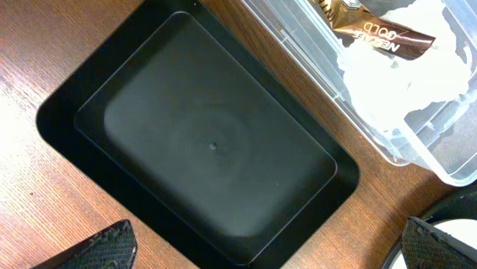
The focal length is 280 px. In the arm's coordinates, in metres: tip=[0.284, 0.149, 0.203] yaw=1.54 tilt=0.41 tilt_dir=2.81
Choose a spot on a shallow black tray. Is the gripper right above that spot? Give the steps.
Shallow black tray: at (171, 118)
Spot straight below the gripper: (246, 154)
Offset right in the picture ≈ -0.078 m
Offset up in the picture ≈ 0.040 m
Picture right, in the arm's axes = (cos(yaw), sin(yaw)) = (cos(1.54), sin(1.54)) = (0.031, 1.000)
Picture up, in the arm's axes = (-sin(yaw), cos(yaw)) = (-1.000, 0.031)
Move = offset right × picture right + offset up × picture up = -0.078 × (0.031, 1.000) + 0.040 × (-1.000, 0.031) = (-0.042, -0.077) m
Target = tip + move = (0.284, 0.149) + (-0.042, -0.077) = (0.242, 0.072) m
Length of the move = √((-0.042)² + (-0.077)²) = 0.088 m
Lined up (within 0.02 m)? 0.088 ≥ 0.02, so no
